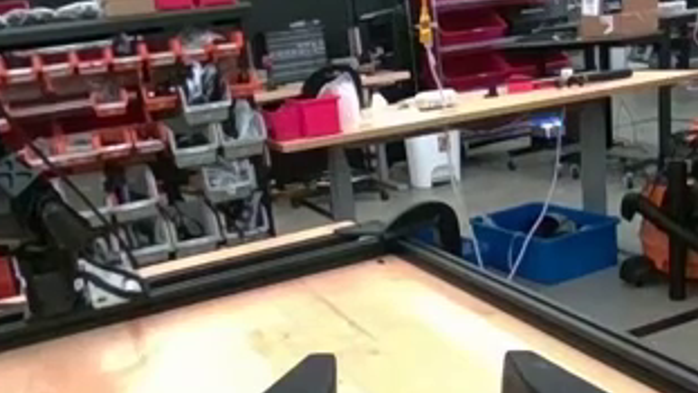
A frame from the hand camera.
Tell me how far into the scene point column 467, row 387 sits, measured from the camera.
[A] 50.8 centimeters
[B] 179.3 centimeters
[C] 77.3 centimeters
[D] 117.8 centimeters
[A]
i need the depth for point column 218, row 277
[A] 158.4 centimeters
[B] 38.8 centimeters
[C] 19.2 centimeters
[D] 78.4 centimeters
[D]
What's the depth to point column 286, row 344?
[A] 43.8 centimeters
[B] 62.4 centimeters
[B]
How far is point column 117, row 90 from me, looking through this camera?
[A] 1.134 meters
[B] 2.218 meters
[B]
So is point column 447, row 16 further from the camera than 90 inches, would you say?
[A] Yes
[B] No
[A]
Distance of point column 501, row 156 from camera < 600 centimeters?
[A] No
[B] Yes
[B]
